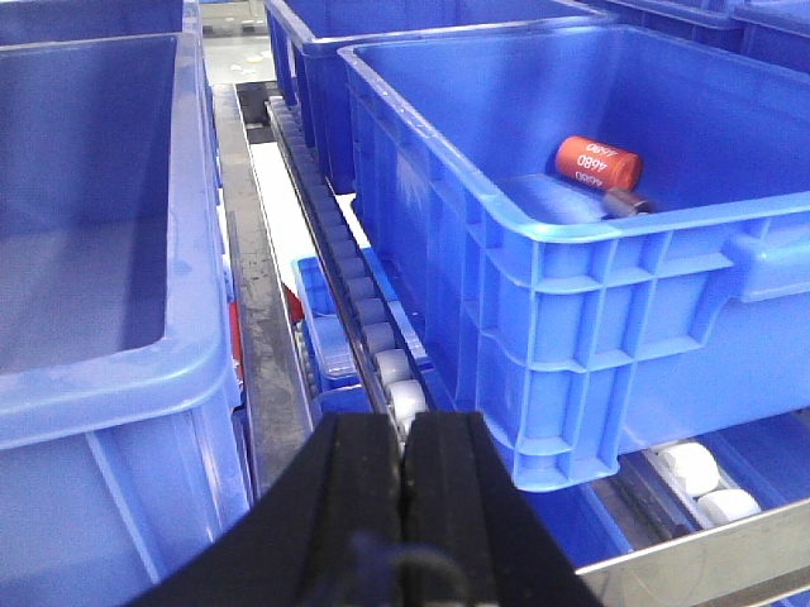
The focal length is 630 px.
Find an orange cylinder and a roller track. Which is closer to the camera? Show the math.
Orange cylinder: at (594, 161), depth ≈ 66.3 cm
Roller track: at (380, 340), depth ≈ 47.2 cm
Comparison: 47.2 < 66.3
Answer: roller track
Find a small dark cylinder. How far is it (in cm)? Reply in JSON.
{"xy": [629, 201], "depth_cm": 62.9}
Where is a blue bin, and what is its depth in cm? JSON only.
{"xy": [608, 304], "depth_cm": 29.0}
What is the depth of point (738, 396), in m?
0.37
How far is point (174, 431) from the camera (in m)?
0.20
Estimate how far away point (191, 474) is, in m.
0.21
